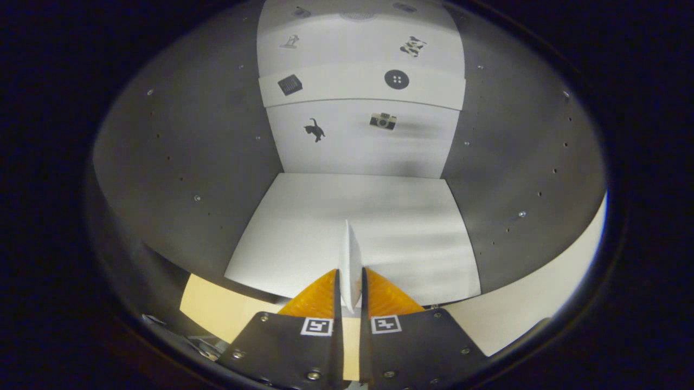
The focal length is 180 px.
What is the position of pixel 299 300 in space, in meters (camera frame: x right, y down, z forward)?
(-0.034, 0.073, 0.094)

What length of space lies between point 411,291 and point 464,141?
26.5cm

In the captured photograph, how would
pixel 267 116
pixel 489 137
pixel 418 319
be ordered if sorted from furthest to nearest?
pixel 267 116
pixel 489 137
pixel 418 319

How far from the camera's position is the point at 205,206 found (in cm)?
15.9

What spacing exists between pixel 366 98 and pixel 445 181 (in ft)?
0.759

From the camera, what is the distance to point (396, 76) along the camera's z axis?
0.199 meters

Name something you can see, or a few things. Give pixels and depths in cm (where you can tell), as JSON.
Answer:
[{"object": "thin white card", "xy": [351, 260]}, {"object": "white cabinet floor", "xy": [368, 216], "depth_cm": 25.9}]

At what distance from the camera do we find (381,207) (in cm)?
27.3

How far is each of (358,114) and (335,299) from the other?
0.949 ft

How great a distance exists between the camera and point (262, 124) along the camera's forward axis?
0.257 metres

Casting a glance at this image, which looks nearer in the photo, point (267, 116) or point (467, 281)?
point (467, 281)

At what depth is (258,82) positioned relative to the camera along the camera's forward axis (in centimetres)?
20.3

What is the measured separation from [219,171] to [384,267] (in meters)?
0.250

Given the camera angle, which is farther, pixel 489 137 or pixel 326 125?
pixel 326 125

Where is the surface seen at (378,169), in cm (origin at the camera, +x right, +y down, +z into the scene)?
(5.4, -7.5, 34.3)

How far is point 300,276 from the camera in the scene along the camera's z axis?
0.622 ft

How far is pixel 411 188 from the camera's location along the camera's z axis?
1.004ft

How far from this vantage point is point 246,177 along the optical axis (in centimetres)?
24.2
